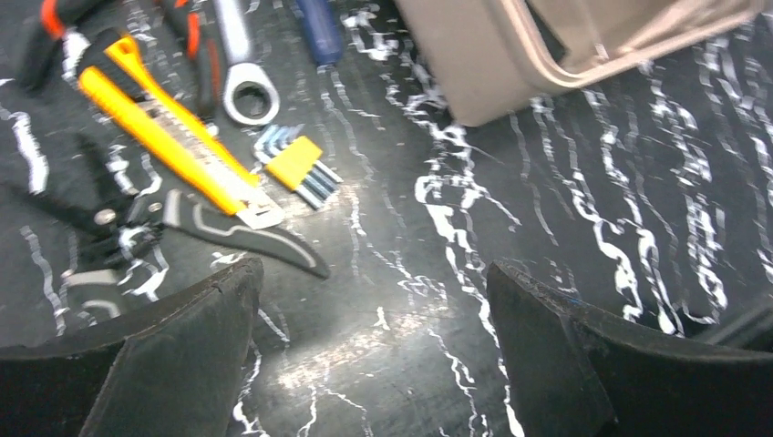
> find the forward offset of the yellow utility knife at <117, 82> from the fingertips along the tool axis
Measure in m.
Still 0.12 m.
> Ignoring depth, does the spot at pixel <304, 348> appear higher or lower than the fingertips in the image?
In the image, the spot at pixel <304, 348> appears lower than the fingertips.
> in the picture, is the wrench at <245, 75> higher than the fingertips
Yes.
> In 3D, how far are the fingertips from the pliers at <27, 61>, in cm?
roughly 23 cm
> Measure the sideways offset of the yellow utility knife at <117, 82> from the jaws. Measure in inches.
For the yellow utility knife at <117, 82>: 6 in left.
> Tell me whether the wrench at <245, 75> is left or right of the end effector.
Left!
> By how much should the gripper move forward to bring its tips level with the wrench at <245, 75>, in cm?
Approximately 15 cm.
